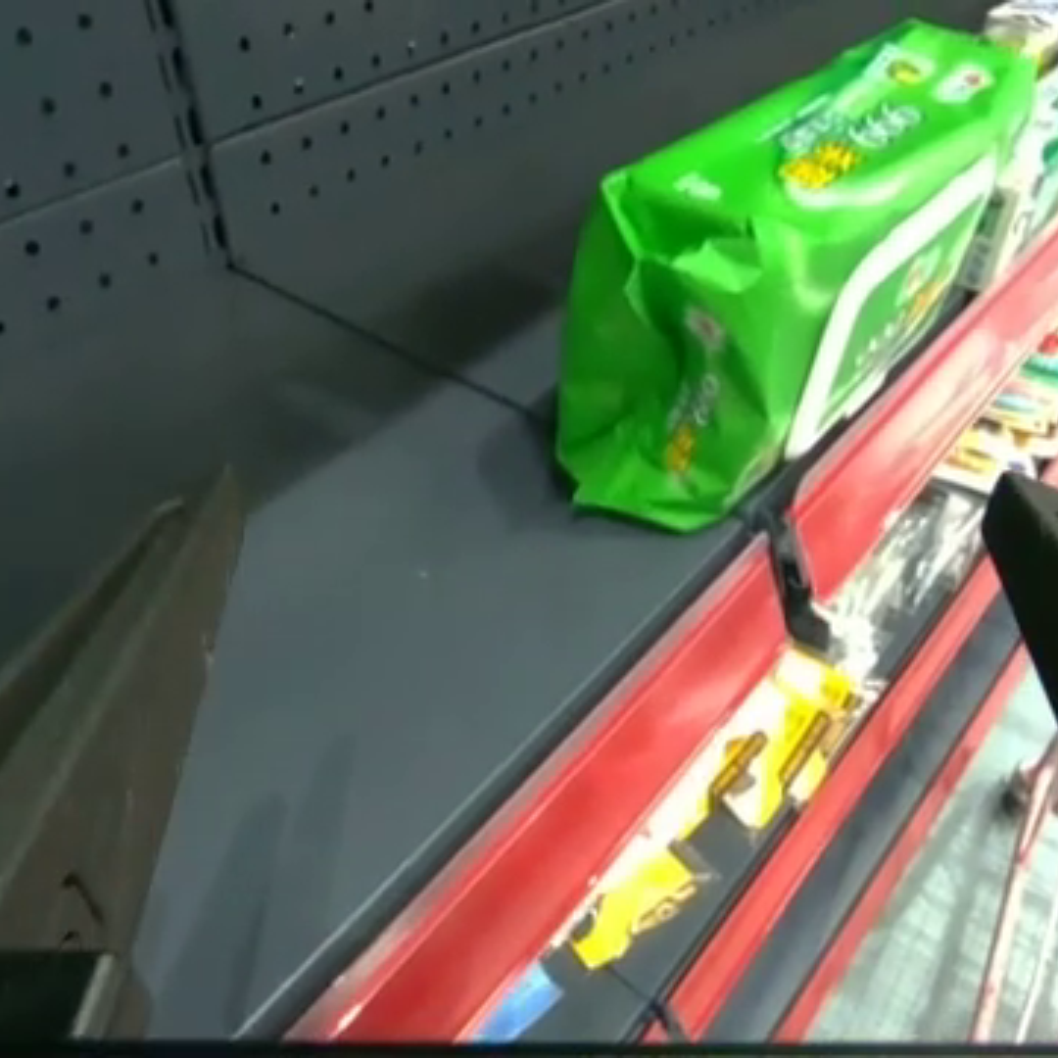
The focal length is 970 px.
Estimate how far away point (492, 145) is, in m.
0.57
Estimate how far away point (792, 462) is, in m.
0.34
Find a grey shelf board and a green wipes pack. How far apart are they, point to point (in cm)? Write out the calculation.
Grey shelf board: pixel (404, 615), depth ≈ 30.0 cm
Green wipes pack: pixel (803, 251), depth ≈ 24.9 cm
Difference across the image ≈ 14.7 cm
Depth difference = 30.0 - 24.9 = 5.1 cm
Total distance = √(difference across the image² + depth difference²) = √(14.7² + 5.1²) = 15.6 cm
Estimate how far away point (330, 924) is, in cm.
23.1
